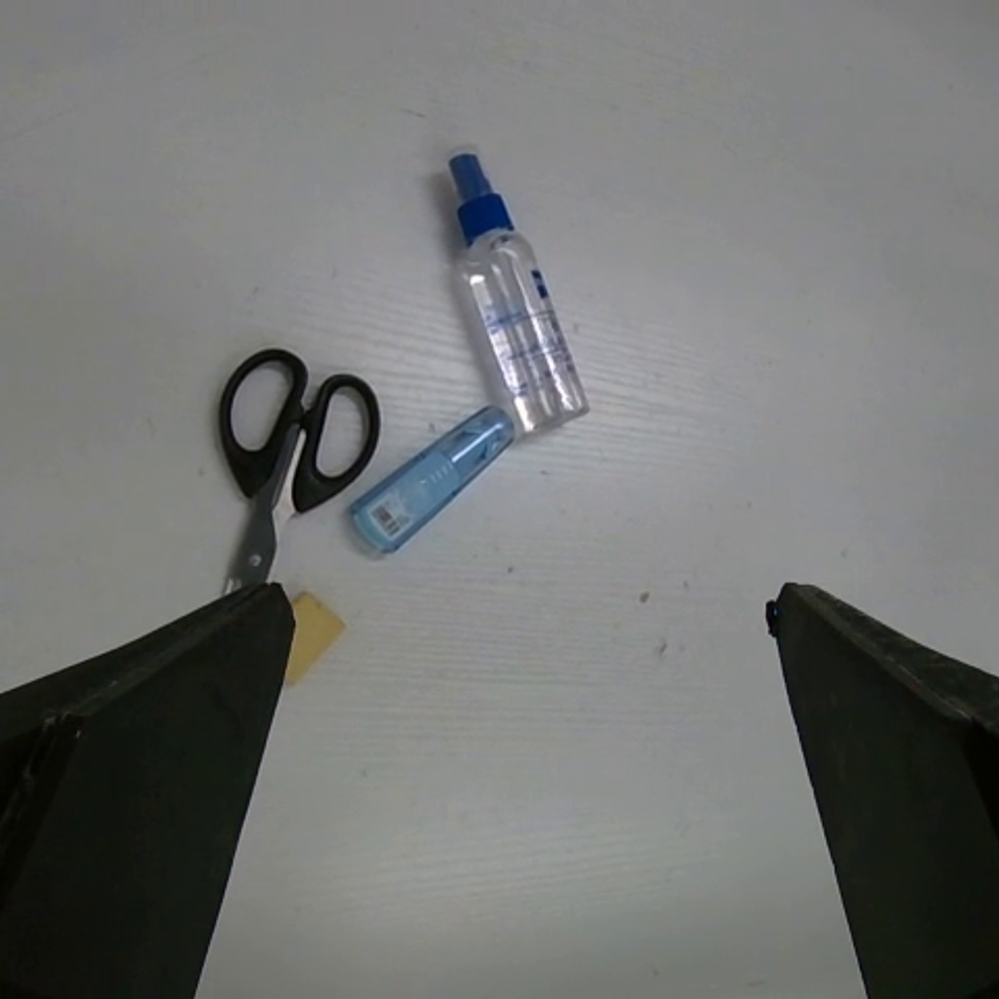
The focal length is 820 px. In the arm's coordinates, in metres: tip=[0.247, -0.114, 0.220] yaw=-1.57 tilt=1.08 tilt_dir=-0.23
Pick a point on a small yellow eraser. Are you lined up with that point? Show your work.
Small yellow eraser: pixel (319, 625)
Going straight down, the gripper lands at: (353, 615)
Offset right in the picture ~ -0.015 m
Offset up in the picture ~ -0.005 m
Picture right, in the arm's axes = (cos(yaw), sin(yaw)) = (cos(-1.57), sin(-1.57)) = (0.001, -1.000)
Picture up, in the arm's axes = (-sin(yaw), cos(yaw)) = (1.000, 0.001)
Move = offset right * picture right + offset up * picture up = -0.015 * (0.001, -1.000) + (-0.005) * (1.000, 0.001) = (-0.005, 0.015) m
Goal = tip + move = (0.247, -0.114) + (-0.005, 0.015) = (0.242, -0.099) m
Distance to move = sqrt((-0.005)**2 + 0.015**2) = 0.016 m
Lined up (within 0.02 m)? 0.016 < 0.02, so yes
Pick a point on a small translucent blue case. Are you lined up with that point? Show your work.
Small translucent blue case: pixel (394, 510)
Going straight down, the gripper lands at: (353, 615)
Offset right in the picture ~ 0.013 m
Offset up in the picture ~ 0.043 m
Picture right, in the arm's axes = (cos(yaw), sin(yaw)) = (cos(-1.57), sin(-1.57)) = (0.001, -1.000)
Picture up, in the arm's axes = (-sin(yaw), cos(yaw)) = (1.000, 0.001)
Move = offset right * picture right + offset up * picture up = 0.013 * (0.001, -1.000) + 0.043 * (1.000, 0.001) = (0.043, -0.013) m
Goal = tip + move = (0.247, -0.114) + (0.043, -0.013) = (0.290, -0.127) m
Distance to move = sqrt(0.043**2 + (-0.013)**2) = 0.045 m
Lined up (within 0.02 m)? 0.045 >= 0.02, so no
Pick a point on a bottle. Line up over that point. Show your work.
Bottle: pixel (508, 302)
Going straight down, the gripper lands at: (353, 615)
Offset right in the picture ~ 0.058 m
Offset up in the picture ~ 0.135 m
Picture right, in the arm's axes = (cos(yaw), sin(yaw)) = (cos(-1.57), sin(-1.57)) = (0.001, -1.000)
Picture up, in the arm's axes = (-sin(yaw), cos(yaw)) = (1.000, 0.001)
Move = offset right * picture right + offset up * picture up = 0.058 * (0.001, -1.000) + 0.135 * (1.000, 0.001) = (0.135, -0.058) m
Goal = tip + move = (0.247, -0.114) + (0.135, -0.058) = (0.382, -0.172) m
Distance to move = sqrt(0.135**2 + (-0.058)**2) = 0.147 m
Lined up before moving (within 0.02 m)? 0.147 >= 0.02, so no
